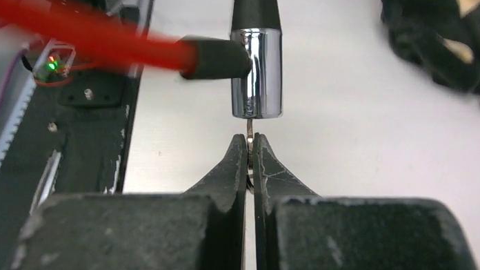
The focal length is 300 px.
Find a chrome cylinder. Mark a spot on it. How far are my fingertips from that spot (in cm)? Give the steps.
Where the fingertips would meet: pixel (251, 140), depth ≈ 15.0 cm
Chrome cylinder: pixel (256, 90), depth ≈ 13.2 cm
Ahead = object depth - fingertip depth = 13.2 - 15.0 = -1.8 cm
Right of the fingertips ≈ 0.3 cm
Down from the fingertips ≈ -2.4 cm
Straight-line distance = √(ahead² + right² + down²) = √((-1.8)² + 0.3² + (-2.4)²) = 3.0 cm
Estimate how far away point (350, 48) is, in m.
0.479
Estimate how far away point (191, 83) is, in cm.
39.7
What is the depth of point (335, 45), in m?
0.479
